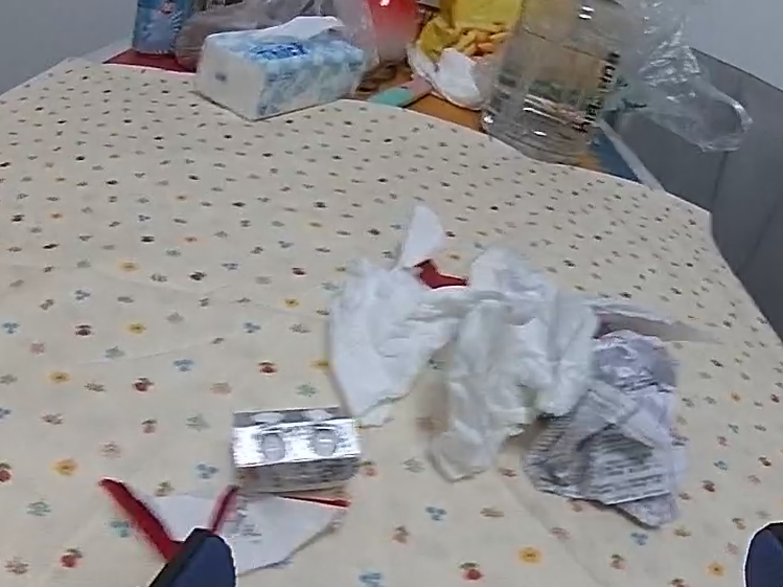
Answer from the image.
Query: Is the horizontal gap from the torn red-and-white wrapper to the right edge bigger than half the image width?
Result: Yes
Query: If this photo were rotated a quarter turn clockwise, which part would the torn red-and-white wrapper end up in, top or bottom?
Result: Top
